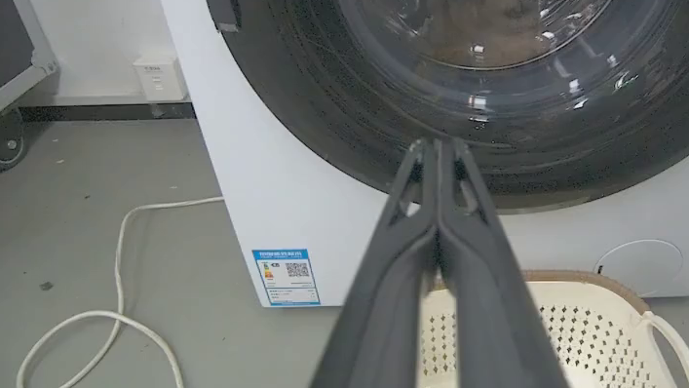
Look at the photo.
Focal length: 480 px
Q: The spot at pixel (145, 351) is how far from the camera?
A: 73.4cm
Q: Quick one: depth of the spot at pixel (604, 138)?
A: 40.4cm
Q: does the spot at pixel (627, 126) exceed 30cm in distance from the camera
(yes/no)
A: Yes
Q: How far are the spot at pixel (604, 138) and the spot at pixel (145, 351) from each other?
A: 65.1cm
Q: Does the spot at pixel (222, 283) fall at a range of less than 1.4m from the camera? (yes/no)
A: Yes
